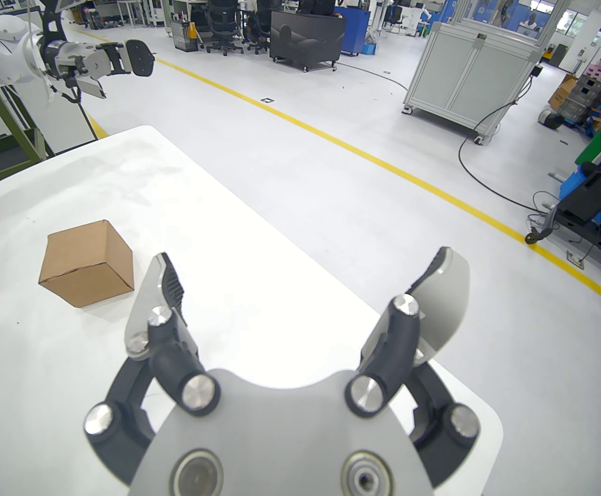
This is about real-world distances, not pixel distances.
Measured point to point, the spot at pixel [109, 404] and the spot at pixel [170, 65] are three hundred four centimetres apart.
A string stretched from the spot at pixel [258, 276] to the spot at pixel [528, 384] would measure one hundred twenty-seven centimetres.
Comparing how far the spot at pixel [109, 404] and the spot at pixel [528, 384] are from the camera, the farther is the spot at pixel [528, 384].
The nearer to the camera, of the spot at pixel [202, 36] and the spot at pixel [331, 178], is the spot at pixel [331, 178].
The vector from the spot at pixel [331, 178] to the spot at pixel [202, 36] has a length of two hundred twenty-six centimetres.
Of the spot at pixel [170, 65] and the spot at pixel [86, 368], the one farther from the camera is the spot at pixel [170, 65].
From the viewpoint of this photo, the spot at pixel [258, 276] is thirty-seven centimetres away.
